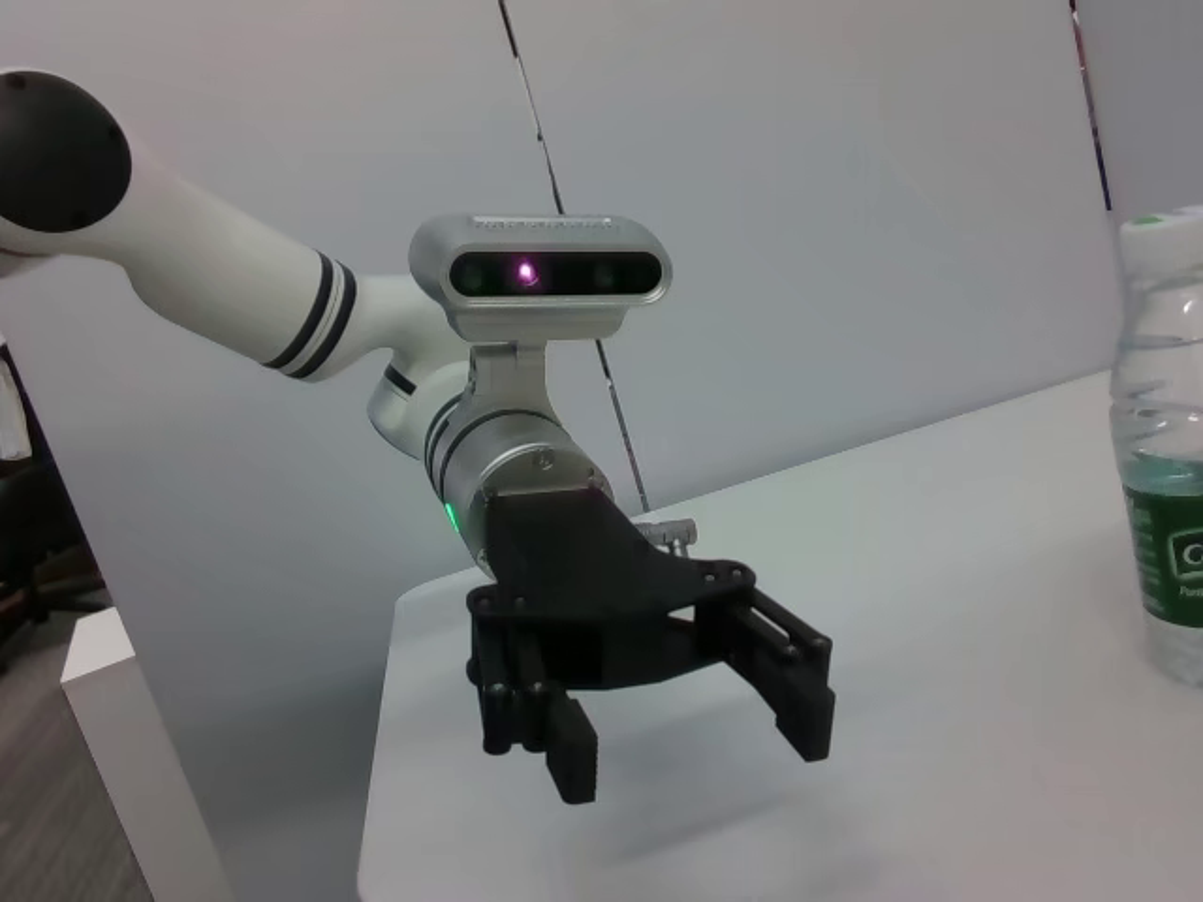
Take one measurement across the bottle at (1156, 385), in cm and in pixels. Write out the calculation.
Actual size ≈ 17.9 cm
Opposite edges: (1156, 217), (1156, 664)
Size in pixels = 664 - 217 = 447 px
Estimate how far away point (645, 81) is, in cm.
81.2
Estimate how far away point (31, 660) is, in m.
3.005
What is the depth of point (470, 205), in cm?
81.6
